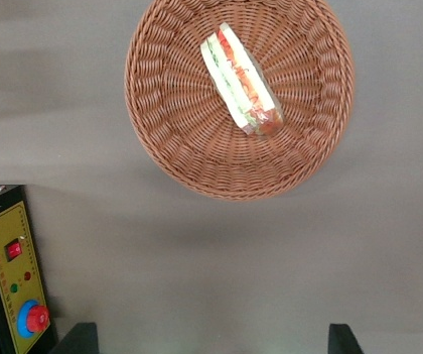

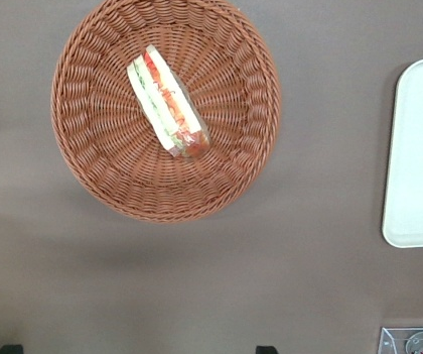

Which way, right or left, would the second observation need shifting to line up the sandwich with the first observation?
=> right
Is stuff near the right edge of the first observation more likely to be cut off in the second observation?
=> no
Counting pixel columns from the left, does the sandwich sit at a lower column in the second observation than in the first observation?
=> yes
